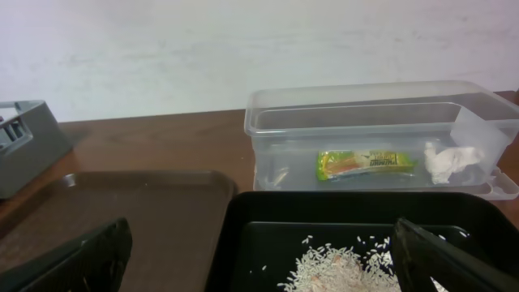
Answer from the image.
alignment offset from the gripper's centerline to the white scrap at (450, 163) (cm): 24.5 to the right, 8.9 down
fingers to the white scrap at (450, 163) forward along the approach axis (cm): 22.3
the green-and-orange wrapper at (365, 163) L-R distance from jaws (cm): 14.0 to the right
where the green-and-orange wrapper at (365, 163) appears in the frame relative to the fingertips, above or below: above
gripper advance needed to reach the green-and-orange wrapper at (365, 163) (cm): 23.2
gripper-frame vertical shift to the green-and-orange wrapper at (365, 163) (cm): 9.4 down
